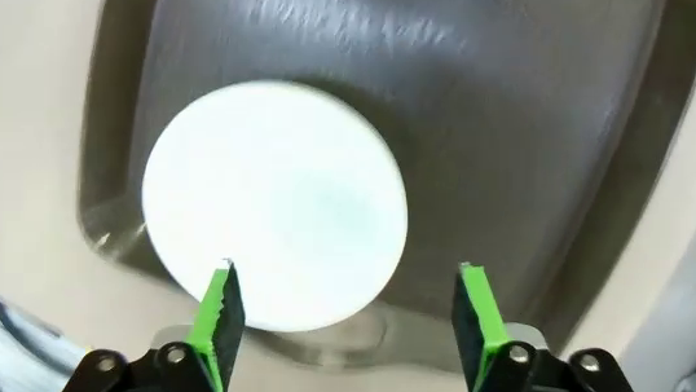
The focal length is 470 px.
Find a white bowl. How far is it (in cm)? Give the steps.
Location: (269, 175)
Edge pixels: (156, 142), (396, 264)
Apparent size = √((396 - 156)² + (264 - 142)²) = 269 px
Actual size ≈ 11.1 cm
Depth = focal length · actual size / apparent size = 470 · 11.1 / 269 = 19.4 cm
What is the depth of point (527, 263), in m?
0.245
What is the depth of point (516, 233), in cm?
24.0
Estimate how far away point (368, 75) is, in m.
0.222
